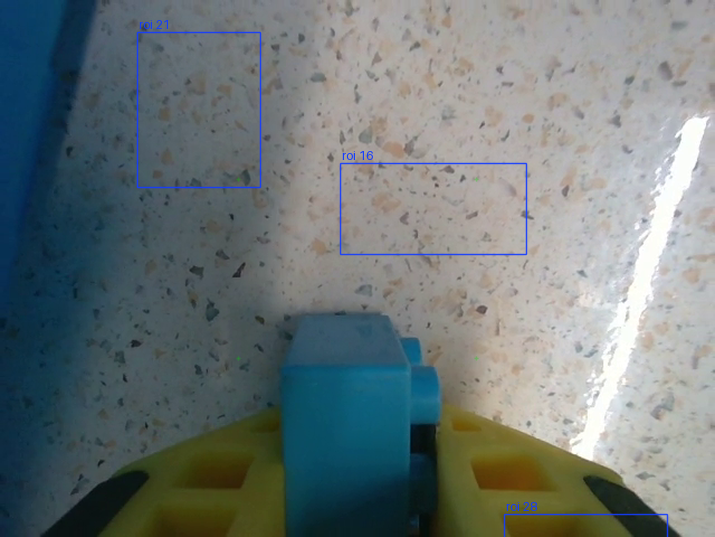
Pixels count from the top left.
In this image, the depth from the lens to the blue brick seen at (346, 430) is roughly 66 millimeters.
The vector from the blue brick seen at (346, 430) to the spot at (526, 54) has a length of 79 millimeters.
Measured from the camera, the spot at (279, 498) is 60 millimeters away.
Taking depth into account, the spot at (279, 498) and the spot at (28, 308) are 86 millimeters apart.
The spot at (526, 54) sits 87 millimeters from the camera.
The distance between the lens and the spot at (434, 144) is 91 millimeters.
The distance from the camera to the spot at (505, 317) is 94 millimeters.
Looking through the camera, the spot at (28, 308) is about 106 millimeters away.
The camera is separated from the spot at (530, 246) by 91 millimeters.
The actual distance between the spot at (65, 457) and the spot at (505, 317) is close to 114 millimeters.
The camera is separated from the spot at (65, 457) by 110 millimeters.
